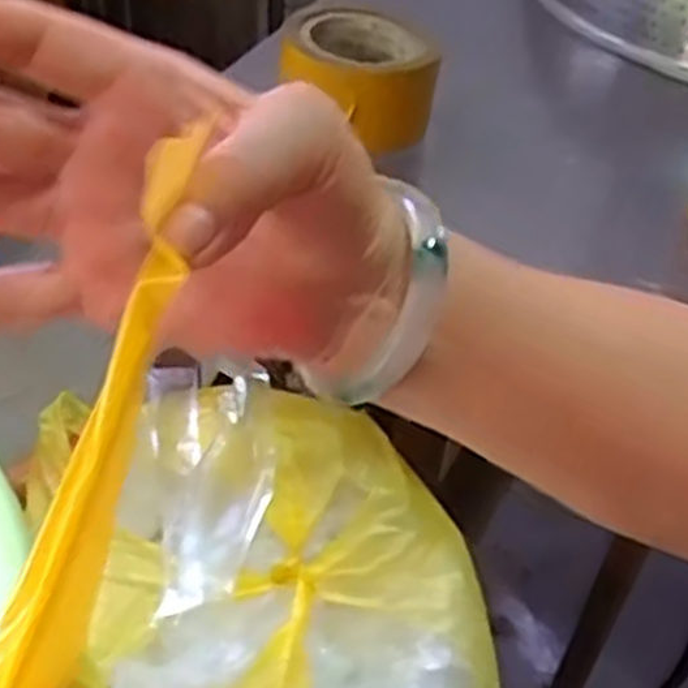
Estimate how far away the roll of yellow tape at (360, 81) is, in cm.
69.6
